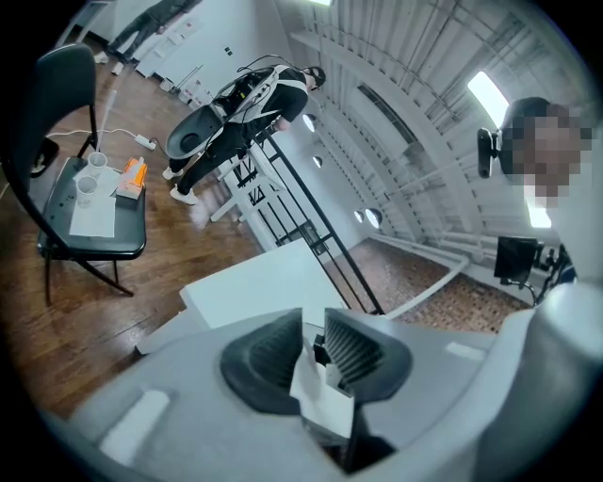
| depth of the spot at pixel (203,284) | 0.16 metres |
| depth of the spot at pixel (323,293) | 0.64 metres |
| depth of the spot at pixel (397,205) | 2.87 metres |
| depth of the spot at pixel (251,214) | 1.68 metres |
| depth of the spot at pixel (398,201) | 2.85 metres |
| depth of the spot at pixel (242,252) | 1.42 metres |
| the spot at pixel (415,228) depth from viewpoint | 2.85 metres |
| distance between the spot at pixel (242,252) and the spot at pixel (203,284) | 1.37 metres |
